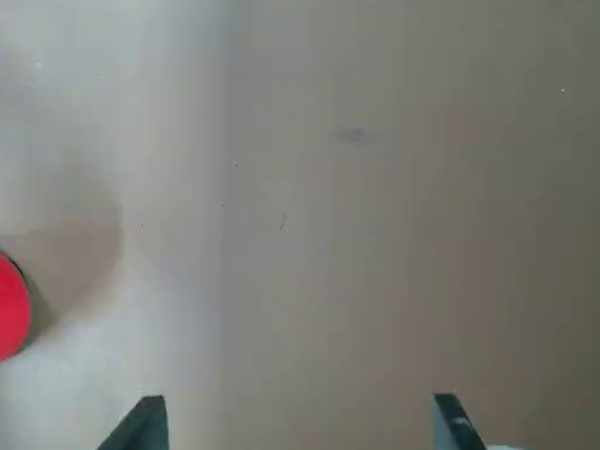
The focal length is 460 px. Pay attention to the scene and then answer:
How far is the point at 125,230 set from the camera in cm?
64.2

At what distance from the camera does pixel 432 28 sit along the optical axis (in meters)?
0.586

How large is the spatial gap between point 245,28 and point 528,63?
14.61 inches

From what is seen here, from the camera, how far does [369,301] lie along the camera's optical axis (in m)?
0.622

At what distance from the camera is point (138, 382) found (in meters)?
0.660

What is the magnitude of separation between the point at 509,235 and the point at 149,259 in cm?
49.3

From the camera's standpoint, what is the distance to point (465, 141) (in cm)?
59.4

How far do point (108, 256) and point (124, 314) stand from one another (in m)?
0.084

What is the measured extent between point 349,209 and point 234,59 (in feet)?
0.813

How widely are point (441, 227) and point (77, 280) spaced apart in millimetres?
508

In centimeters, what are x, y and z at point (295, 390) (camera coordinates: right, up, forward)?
(-0.5, -23.4, 64.1)

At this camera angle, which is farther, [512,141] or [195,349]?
[195,349]

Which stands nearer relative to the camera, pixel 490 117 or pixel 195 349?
pixel 490 117

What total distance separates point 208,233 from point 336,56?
0.952 feet

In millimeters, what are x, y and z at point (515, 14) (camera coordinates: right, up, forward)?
(277, 270, 576)

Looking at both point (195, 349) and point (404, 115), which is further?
point (195, 349)

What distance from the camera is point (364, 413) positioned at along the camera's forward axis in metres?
0.636

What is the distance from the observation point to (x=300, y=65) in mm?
605

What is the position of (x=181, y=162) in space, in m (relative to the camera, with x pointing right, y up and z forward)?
(-0.159, 0.084, 0.628)

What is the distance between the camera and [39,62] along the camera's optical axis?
634mm

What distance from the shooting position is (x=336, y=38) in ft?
1.962
